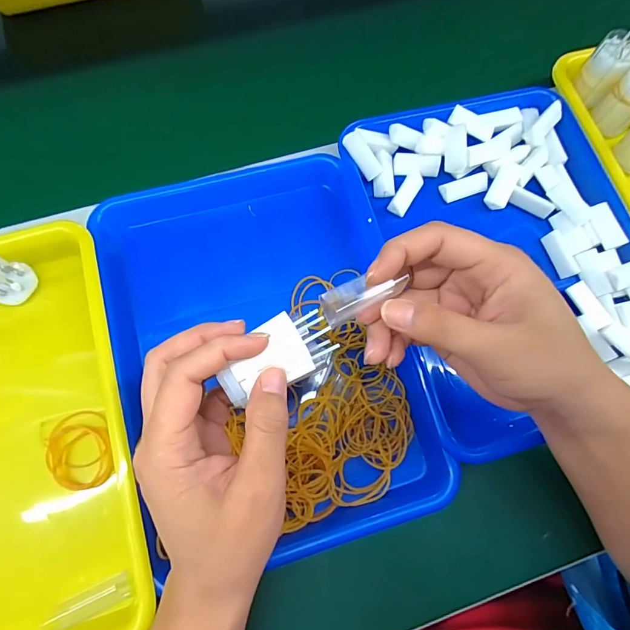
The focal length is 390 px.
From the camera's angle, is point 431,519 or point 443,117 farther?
point 443,117

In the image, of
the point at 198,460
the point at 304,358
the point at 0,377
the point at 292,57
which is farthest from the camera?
the point at 292,57

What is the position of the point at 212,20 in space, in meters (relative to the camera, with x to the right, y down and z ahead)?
(-0.148, -0.426, 0.567)

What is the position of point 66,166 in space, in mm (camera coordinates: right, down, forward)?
(-384, -229, 604)

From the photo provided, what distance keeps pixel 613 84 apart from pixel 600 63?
0.98 inches

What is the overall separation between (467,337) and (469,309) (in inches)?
1.91

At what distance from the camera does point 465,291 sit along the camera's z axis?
24.2 centimetres

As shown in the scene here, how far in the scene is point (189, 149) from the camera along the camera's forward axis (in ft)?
2.124

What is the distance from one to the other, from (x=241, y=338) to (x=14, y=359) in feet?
1.255

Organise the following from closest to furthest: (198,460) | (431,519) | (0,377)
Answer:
(198,460), (431,519), (0,377)

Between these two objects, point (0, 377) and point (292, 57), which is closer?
point (0, 377)

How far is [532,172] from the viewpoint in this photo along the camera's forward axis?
39.2 centimetres

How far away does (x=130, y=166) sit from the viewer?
0.637 meters

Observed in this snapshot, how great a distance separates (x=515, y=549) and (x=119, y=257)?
0.428 meters

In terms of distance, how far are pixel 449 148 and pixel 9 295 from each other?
0.424m

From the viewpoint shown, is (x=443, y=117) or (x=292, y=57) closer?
(x=443, y=117)

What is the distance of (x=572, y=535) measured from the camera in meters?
0.302

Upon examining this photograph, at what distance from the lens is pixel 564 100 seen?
39.3 centimetres

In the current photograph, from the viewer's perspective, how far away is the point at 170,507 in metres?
0.192

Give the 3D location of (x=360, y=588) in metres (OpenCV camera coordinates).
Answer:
(0.041, 0.242, 0.337)

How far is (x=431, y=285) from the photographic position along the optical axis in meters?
0.253

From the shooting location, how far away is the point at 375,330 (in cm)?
23.9

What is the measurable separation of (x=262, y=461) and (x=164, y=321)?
21.0cm
